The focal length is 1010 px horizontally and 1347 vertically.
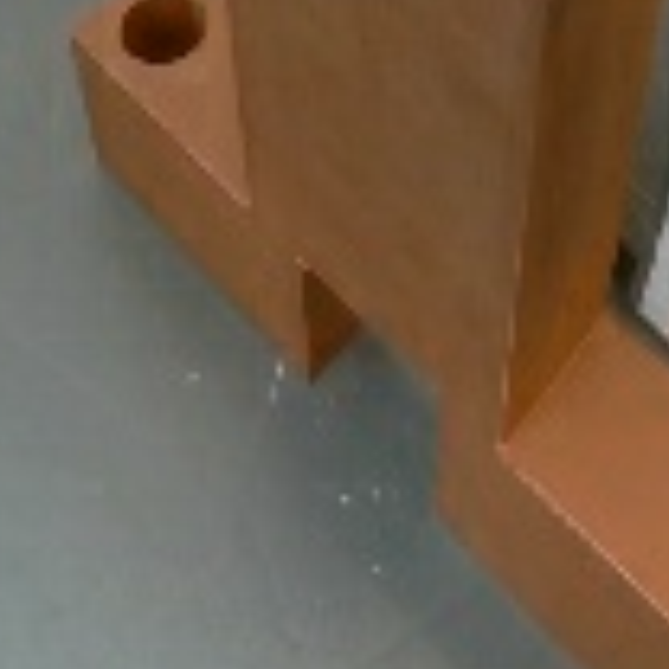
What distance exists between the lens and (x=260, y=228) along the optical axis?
19.2 cm

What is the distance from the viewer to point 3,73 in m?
0.257

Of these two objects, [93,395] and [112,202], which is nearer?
[93,395]

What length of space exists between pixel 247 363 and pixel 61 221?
0.179ft

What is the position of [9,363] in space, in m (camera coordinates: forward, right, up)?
(0.214, -0.067, -0.004)

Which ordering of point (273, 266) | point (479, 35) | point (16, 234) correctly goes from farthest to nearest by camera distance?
point (16, 234) > point (273, 266) > point (479, 35)

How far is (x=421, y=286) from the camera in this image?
6.28 inches

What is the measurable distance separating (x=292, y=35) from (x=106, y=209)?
94 mm

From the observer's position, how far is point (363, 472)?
198mm

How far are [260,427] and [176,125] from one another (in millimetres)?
48

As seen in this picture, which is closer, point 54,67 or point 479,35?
point 479,35

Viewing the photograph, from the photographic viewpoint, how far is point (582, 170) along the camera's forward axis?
5.52 inches

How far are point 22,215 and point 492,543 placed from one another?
0.123m

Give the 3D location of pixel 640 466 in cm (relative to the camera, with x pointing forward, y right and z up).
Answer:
(16.2, 5.0, -1.6)

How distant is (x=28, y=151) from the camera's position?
0.244 m

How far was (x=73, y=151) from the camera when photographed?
243mm

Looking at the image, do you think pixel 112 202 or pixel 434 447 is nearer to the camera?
pixel 434 447

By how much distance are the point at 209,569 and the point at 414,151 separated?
0.078 m

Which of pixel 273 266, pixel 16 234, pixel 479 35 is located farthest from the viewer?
pixel 16 234

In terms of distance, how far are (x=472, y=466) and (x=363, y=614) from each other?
1.17 inches

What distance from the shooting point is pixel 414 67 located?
0.441ft

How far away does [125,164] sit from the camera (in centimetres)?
22.9

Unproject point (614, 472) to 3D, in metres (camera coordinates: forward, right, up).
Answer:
(0.162, 0.045, -0.017)
